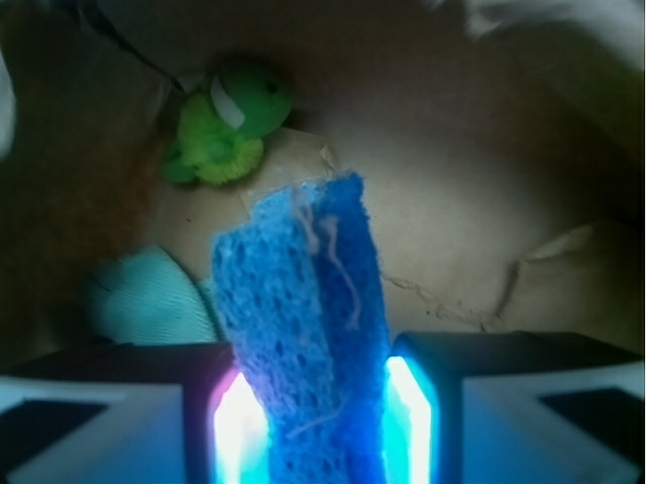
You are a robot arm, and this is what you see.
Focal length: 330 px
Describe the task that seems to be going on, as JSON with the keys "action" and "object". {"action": "grasping", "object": "blue sponge"}
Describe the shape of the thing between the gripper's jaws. It is a roughly rectangular block with flat sides.
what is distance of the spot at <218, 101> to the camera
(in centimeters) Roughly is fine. 15cm
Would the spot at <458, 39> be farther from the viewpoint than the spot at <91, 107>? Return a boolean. false
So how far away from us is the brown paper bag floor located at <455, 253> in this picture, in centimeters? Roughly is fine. 17cm
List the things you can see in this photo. A porous blue item held between two gripper jaws, a green toy-like object, a piece of teal fabric and a crumpled brown paper surface are in view.
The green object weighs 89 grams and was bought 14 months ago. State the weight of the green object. The green object weighs 89 grams.
